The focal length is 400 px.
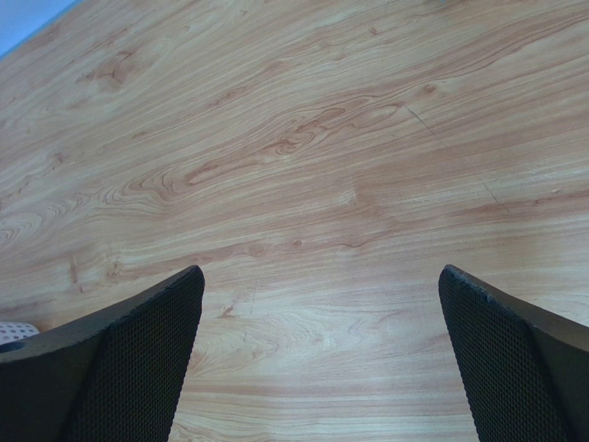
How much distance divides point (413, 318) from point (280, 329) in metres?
0.132

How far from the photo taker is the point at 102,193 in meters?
0.558

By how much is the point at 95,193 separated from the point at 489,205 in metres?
0.505

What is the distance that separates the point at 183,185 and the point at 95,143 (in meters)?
0.196

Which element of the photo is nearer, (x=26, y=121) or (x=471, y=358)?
(x=471, y=358)

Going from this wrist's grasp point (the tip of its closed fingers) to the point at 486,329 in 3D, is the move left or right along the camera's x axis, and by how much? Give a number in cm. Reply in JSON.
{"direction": "right", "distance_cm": 4.0}

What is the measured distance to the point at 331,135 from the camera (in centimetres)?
37.5

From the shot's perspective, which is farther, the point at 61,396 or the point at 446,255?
the point at 446,255

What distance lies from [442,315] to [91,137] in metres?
0.529

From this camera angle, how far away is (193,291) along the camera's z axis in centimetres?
13.8

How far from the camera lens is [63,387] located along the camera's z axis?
0.073 m

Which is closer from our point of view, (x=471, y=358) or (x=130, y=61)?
(x=471, y=358)

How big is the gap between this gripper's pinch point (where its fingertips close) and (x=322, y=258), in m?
0.219

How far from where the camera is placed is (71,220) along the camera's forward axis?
23.25 inches

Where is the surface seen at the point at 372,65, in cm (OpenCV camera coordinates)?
(7.2, -14.3, 36.0)

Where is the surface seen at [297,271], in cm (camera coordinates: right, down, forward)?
(0.4, 4.8, 38.1)

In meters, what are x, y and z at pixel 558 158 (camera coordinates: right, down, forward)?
(0.192, -0.045, 0.271)

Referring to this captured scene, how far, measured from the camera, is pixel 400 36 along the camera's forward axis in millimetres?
347

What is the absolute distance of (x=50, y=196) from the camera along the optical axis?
627 millimetres

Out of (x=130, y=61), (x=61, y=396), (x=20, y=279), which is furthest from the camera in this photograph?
(x=20, y=279)

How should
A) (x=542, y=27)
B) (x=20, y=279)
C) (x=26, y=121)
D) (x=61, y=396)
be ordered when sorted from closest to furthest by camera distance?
(x=61, y=396), (x=542, y=27), (x=20, y=279), (x=26, y=121)

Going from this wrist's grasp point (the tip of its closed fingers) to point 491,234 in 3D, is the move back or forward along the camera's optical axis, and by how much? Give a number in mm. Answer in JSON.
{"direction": "forward", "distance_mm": 142}

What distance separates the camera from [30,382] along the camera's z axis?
0.065m

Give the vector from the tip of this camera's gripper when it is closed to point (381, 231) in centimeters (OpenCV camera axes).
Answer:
(6.5, -0.8, 19.0)

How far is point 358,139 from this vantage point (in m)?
0.359

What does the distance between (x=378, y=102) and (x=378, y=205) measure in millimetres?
94

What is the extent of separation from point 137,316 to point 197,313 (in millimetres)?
46
